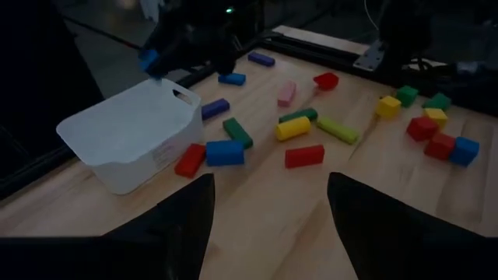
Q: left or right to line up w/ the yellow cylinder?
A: right
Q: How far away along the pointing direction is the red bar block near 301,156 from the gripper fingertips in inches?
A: 11.0 inches
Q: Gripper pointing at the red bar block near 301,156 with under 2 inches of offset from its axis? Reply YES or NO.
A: NO
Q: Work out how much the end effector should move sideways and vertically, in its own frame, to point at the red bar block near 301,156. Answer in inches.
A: 2.8 inches to the right and 4.2 inches down
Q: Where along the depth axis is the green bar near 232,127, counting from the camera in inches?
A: 18.6 inches
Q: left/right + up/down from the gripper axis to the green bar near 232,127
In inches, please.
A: 1.8 inches to the left and 3.1 inches down
